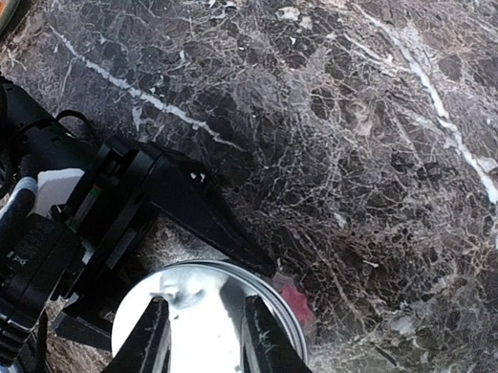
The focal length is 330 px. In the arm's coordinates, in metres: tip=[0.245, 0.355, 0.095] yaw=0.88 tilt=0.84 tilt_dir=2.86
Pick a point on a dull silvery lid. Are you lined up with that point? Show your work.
Dull silvery lid: at (205, 294)
Going straight down, the gripper lands at: (228, 300)
Gap right in the picture ≈ -0.008 m
Gap up in the picture ≈ 0.002 m
Picture right, in the arm's axes = (cos(yaw), sin(yaw)) = (cos(0.88), sin(0.88)) = (0.637, 0.771)
Picture up, in the arm's axes = (-sin(yaw), cos(yaw)) = (-0.771, 0.637)
Move = gap right · picture right + gap up · picture up = -0.008 · (0.637, 0.771) + 0.002 · (-0.771, 0.637) = (-0.007, -0.005) m
New position = tip + move = (0.245, 0.355) + (-0.007, -0.005) = (0.238, 0.350) m
Distance to move = √((-0.007)² + (-0.005)²) = 0.009 m
Lined up (within 0.02 m)? 0.009 < 0.02, so yes
